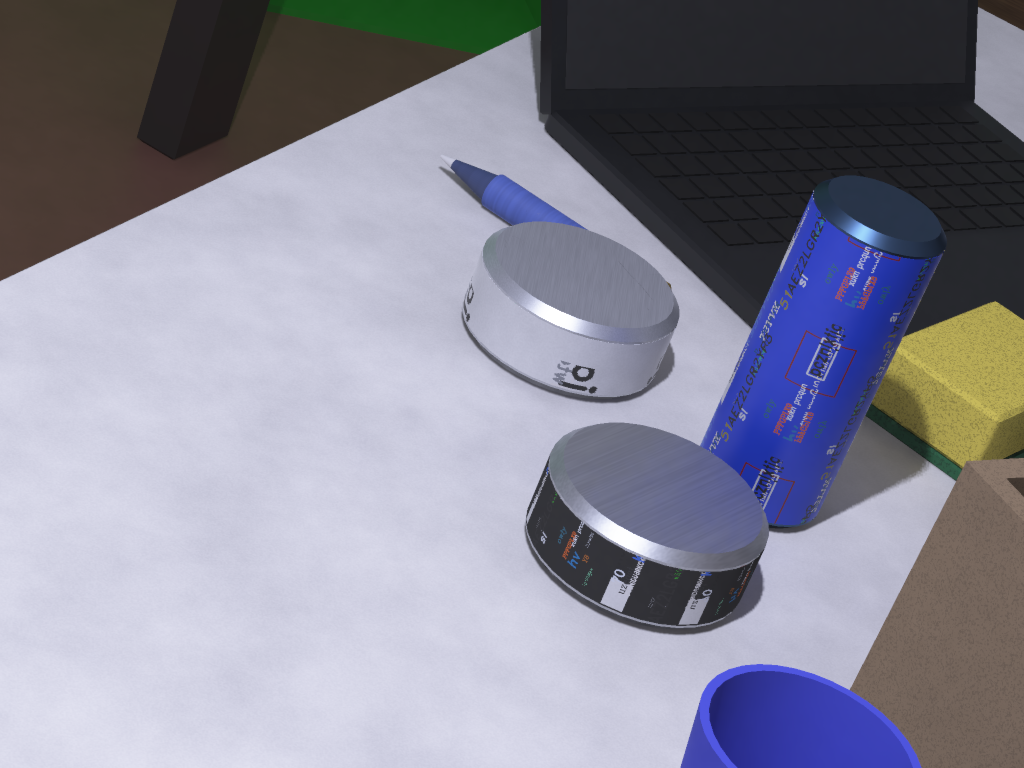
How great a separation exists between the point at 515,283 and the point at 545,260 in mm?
29

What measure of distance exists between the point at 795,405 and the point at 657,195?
0.241 metres

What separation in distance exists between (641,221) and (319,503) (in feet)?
1.045

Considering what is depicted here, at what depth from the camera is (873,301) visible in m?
0.978

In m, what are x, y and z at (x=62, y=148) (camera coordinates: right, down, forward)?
(-0.412, -0.216, 2.448)

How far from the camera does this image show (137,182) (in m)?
2.441

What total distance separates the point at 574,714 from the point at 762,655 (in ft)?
0.316

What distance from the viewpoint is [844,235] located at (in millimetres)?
970

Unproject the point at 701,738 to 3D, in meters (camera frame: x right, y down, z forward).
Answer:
(0.055, 0.103, 0.773)

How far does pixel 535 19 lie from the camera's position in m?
3.027

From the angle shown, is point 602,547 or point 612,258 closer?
point 602,547

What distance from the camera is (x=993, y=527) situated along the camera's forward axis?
868 mm

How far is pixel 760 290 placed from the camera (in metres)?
1.176

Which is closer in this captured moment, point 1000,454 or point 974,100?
point 1000,454

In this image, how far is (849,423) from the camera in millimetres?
1013

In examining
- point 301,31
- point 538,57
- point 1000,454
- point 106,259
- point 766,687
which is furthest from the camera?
point 301,31

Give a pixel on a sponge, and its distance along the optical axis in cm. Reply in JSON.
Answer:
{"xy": [957, 390], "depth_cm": 110.6}

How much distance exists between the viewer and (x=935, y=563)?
89.0cm
